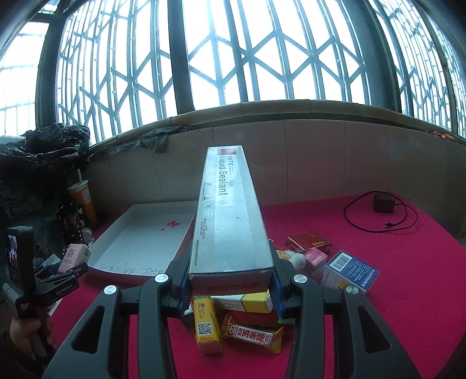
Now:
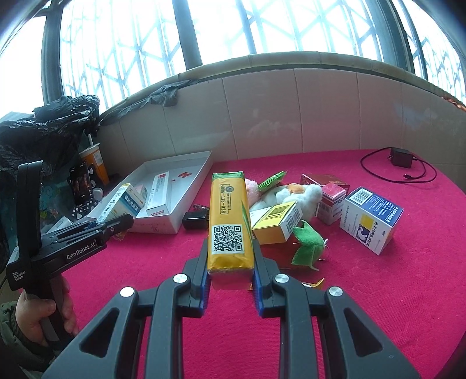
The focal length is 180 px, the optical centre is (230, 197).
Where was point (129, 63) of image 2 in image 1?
[121, 94]
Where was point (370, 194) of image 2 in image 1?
[350, 259]
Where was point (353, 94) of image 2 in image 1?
[340, 143]
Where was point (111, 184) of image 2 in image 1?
[100, 224]
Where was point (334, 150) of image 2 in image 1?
[319, 199]
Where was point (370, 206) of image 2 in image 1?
[348, 271]
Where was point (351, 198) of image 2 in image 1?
[331, 265]
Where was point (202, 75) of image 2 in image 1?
[193, 121]
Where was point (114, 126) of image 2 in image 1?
[103, 163]
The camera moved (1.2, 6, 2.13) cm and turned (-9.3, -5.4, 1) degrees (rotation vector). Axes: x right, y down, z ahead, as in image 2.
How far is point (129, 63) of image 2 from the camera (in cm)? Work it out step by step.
Match in image 1: (121, 94)
Lens distortion: too large to triangulate
Depth ~ 57.2 cm
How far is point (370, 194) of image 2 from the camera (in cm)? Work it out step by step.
Match in image 1: (350, 259)
Lens distortion: too large to triangulate
Depth ~ 19.3 cm
